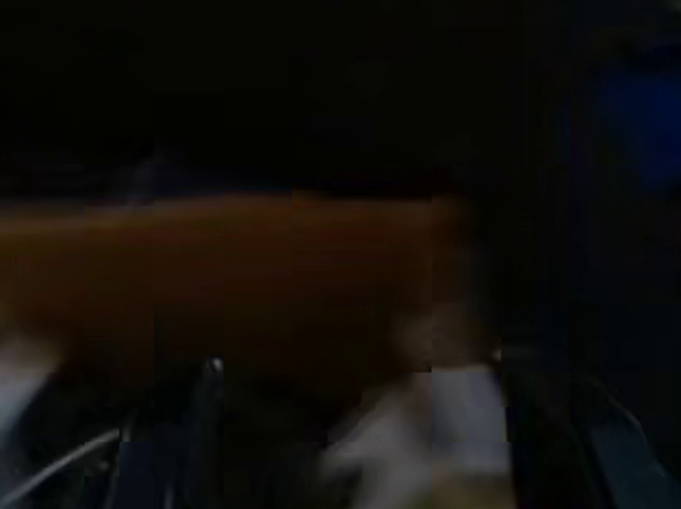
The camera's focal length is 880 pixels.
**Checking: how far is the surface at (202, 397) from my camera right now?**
0.096 meters.

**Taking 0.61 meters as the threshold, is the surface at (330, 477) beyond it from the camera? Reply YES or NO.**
NO.

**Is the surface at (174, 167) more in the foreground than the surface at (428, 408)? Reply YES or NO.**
NO.

